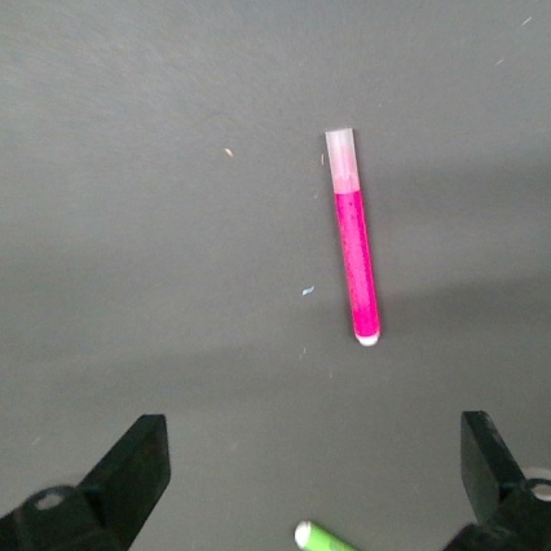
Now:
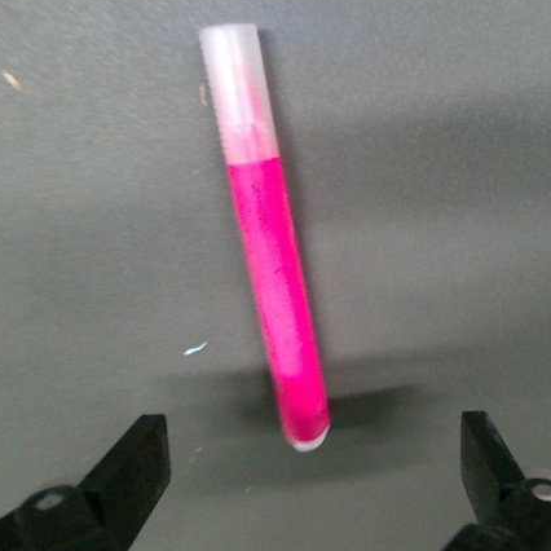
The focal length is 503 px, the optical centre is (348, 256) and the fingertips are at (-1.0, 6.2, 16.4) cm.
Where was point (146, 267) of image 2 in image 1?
[285, 246]
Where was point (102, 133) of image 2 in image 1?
[269, 178]
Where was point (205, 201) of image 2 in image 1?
[319, 210]
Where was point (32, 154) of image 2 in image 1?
[234, 188]
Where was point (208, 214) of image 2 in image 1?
[320, 217]
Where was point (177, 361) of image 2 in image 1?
[297, 298]
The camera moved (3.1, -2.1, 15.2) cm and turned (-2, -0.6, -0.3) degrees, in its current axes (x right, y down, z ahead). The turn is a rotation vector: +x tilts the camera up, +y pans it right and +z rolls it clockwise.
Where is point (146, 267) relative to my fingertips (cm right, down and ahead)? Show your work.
In image 1: (285, 246)
Lens distortion: small
Without the rotation = (285, 246) rotated by (2, 0.6, 0.3) degrees = (290, 228)
Disparity in x = 290 - 146 = 144 px
Pixels from centre = 290 - 348 = -58 px
Depth = (focal length × move right - pixels from centre × move ahead) / disparity = (503 × 3.1 - (-58) × 15.2) / 144 = (1559.3 - (-881.6)) / 144 = 2440.9 / 144 = 17.0 cm
Right of the camera = (x - centre x) × depth / focal length = (146 - 348) × 17.0 / 503 = -6.8 cm
Down from the camera = (y - centre y) × depth / focal length = (267 - 256) × 17.0 / 503 = 0.4 cm
From the fingertips = (right, down, depth) - fingertips = (-6.8, 0.4, 17.0) - (-1.0, 6.2, 16.4) = (-5.8, -5.8, 0.6) cm
Between the fingers? no
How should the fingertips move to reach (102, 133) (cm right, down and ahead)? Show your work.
In image 1: (269, 178)
Lens distortion: small
Without the rotation = (269, 178) rotated by (2, 0.6, 0.3) degrees = (274, 160)
Disparity in x = 274 - 102 = 172 px
Pixels from centre = 274 - 348 = -74 px
Depth = (focal length × move right - pixels from centre × move ahead) / disparity = (503 × 3.1 - (-74) × 15.2) / 172 = (1559.3 - (-1124.8)) / 172 = 2684.1 / 172 = 15.6 cm
Right of the camera = (x - centre x) × depth / focal length = (102 - 348) × 15.6 / 503 = -7.6 cm
Down from the camera = (y - centre y) × depth / focal length = (133 - 256) × 15.6 / 503 = -3.8 cm
From the fingertips = (right, down, depth) - fingertips = (-7.6, -3.8, 15.6) - (-1.0, 6.2, 16.4) = (-6.6, -10.0, -0.8) cm
Between the fingers? no
